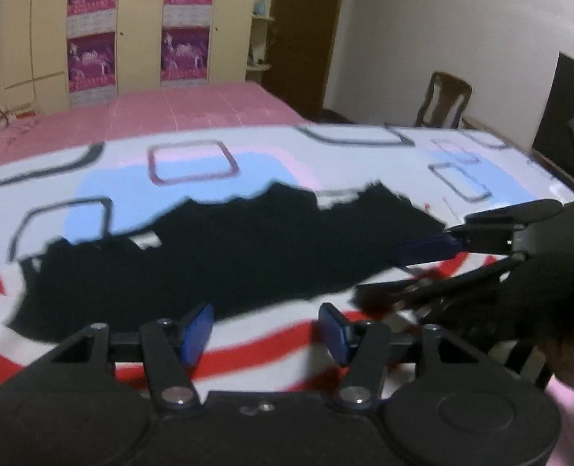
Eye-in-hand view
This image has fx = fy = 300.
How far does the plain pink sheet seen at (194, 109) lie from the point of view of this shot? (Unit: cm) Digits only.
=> 130.8
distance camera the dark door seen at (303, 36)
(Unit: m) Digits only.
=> 2.748
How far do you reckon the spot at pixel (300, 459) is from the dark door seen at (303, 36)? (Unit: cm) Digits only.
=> 346.4
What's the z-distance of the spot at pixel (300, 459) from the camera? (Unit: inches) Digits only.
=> 1.6
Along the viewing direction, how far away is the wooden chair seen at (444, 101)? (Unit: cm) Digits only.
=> 206.3
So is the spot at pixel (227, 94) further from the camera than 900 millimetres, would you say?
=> Yes
